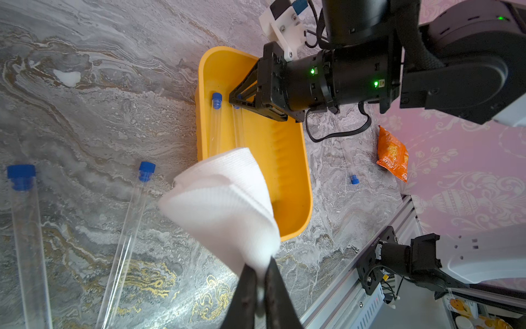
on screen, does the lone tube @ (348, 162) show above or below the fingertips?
above
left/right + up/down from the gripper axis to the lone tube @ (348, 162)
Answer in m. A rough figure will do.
0.23 right; 0.13 down
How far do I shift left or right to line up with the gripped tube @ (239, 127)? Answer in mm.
36 left
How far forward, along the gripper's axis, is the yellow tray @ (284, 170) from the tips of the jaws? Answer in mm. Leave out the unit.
217
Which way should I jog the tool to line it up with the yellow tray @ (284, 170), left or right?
right
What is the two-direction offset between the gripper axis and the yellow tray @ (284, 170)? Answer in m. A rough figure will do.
0.04 right; 0.07 down
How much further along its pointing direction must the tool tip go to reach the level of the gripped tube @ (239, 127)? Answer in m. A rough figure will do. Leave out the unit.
0.23
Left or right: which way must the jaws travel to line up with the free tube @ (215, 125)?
left
